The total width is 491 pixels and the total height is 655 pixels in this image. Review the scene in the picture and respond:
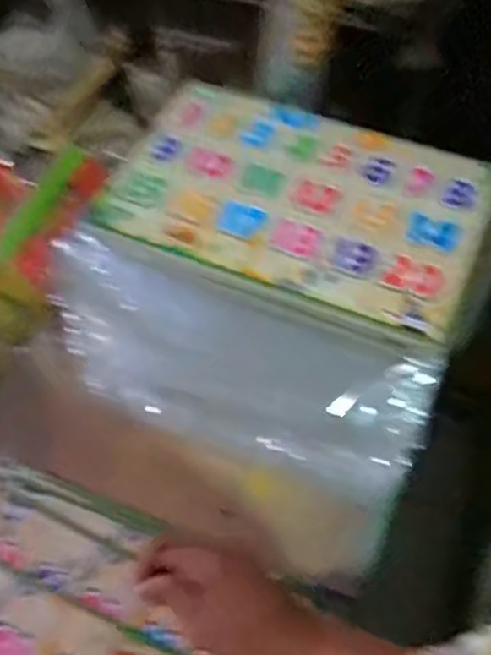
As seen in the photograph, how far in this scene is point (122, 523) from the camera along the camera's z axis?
0.553 m

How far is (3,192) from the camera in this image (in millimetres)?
963

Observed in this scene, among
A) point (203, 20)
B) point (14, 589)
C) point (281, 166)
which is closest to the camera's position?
point (14, 589)

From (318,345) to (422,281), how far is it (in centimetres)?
9.4

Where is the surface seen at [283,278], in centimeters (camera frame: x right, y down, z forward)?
(2.9, -3.7, 51.4)

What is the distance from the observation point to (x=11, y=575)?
1.688ft

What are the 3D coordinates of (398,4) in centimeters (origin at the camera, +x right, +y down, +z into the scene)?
(14.6, -30.7, 65.4)

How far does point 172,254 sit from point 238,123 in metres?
0.156

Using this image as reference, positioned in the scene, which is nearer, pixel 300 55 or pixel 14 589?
pixel 14 589

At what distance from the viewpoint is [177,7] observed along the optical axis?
864 mm

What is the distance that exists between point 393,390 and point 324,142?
0.230m

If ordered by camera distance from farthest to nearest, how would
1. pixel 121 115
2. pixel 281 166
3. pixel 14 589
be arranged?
pixel 121 115, pixel 281 166, pixel 14 589

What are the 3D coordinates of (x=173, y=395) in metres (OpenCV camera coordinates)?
(-0.070, 0.066, 0.648)

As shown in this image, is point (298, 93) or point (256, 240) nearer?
point (256, 240)

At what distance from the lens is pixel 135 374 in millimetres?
648

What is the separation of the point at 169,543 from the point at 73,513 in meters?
0.148

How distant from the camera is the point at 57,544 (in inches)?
21.04

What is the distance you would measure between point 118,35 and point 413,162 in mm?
496

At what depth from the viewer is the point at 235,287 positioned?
1.766ft

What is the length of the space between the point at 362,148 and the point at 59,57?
49.9cm

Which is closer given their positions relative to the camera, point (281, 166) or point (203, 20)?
point (281, 166)

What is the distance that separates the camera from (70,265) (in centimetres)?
57.8

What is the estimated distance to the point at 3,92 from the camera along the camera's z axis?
3.641 feet
